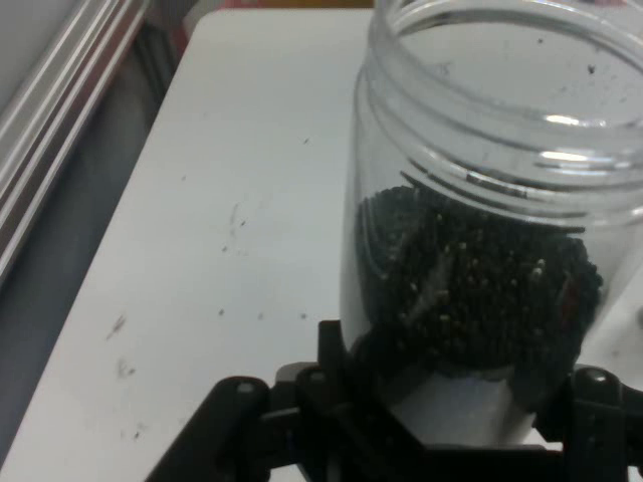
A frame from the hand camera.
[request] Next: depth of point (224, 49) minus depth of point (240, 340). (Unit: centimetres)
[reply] 22 centimeters
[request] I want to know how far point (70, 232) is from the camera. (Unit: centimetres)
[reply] 80 centimeters
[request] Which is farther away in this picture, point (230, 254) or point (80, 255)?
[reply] point (80, 255)
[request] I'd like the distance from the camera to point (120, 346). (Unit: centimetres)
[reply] 43 centimeters
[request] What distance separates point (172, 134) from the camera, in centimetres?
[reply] 57 centimeters
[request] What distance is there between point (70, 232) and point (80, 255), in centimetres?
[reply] 4 centimeters
